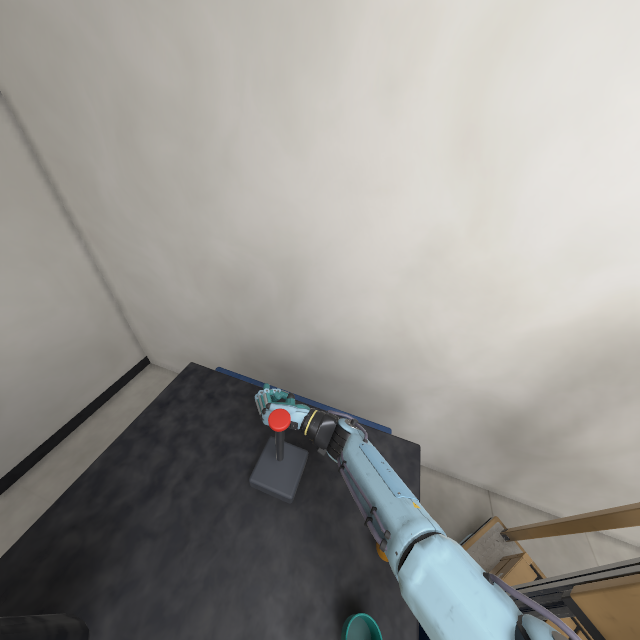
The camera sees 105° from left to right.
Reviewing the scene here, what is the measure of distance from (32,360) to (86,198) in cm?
83.1

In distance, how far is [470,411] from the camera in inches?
43.55

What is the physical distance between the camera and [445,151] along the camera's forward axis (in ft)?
1.96

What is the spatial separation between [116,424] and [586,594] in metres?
2.07

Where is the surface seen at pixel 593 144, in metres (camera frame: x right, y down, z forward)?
(0.577, -0.370, 0.515)

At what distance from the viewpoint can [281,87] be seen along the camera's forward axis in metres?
0.62

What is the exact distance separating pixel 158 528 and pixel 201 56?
3.827 feet

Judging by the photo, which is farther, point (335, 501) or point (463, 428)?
point (463, 428)

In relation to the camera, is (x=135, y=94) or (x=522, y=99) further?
(x=135, y=94)

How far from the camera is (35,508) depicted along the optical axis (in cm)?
119.2

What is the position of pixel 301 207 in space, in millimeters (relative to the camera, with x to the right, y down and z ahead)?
(-60, -364, 791)

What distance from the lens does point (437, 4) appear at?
1.545ft

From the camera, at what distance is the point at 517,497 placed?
1.40m

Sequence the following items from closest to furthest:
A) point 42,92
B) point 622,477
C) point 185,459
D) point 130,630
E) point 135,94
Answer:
point 130,630
point 185,459
point 135,94
point 42,92
point 622,477

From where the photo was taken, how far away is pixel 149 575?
504 mm

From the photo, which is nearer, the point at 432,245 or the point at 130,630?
the point at 130,630

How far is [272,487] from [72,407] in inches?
61.98

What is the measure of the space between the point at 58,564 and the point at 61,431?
1.32 metres

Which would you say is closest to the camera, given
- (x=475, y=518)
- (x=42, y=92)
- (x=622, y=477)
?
(x=42, y=92)

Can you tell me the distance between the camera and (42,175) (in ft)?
3.42

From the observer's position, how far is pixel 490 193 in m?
0.62

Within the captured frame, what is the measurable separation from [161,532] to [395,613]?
530mm

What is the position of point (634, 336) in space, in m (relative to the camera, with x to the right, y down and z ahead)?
(0.914, 0.048, 0.710)
